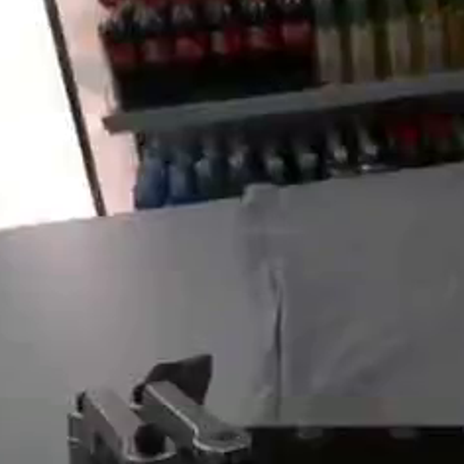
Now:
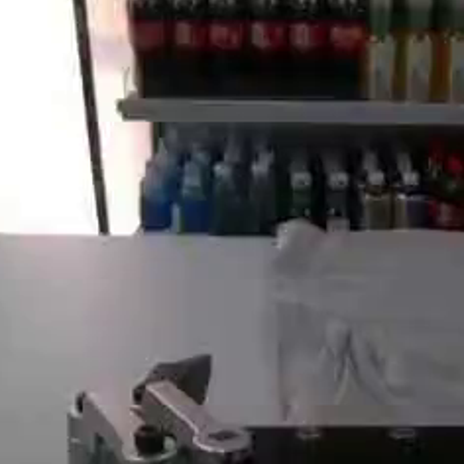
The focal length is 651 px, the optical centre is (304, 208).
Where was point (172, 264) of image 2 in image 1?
[169, 224]
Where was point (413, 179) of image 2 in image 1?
[374, 150]
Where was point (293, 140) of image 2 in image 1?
[265, 133]
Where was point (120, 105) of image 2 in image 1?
[105, 121]
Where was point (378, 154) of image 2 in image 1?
[341, 133]
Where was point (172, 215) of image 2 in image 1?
hidden
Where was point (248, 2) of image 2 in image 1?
[205, 14]
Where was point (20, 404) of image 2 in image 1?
[79, 316]
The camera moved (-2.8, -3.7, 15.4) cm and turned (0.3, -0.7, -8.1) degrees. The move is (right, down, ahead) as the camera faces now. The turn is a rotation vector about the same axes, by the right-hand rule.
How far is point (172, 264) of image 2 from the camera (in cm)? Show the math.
Same point in image 1: (169, 224)
Lens distortion: small
With the camera's turn undone = (169, 224) rotated by (-0.3, 0.7, 8.1) degrees = (176, 209)
Disparity in y = 209 - 264 = -55 px
Pixels from centre = 209 - 208 = 1 px
Depth = (focal length * move down - pixels from centre * move ahead) / disparity = (651 * (-3.7) - 1 * 15.4) / (-55) = (-2408.7 - 15.4) / (-55) = -2424.1 / (-55) = 44.1 cm
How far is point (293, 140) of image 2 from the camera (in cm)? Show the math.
Same point in image 1: (265, 133)
Lens distortion: small
With the camera's turn undone = (265, 133) rotated by (-0.3, 0.7, 8.1) degrees = (284, 132)
Disparity in x = 284 - 293 = -9 px, too small to triangulate
Depth: about 144.3 cm
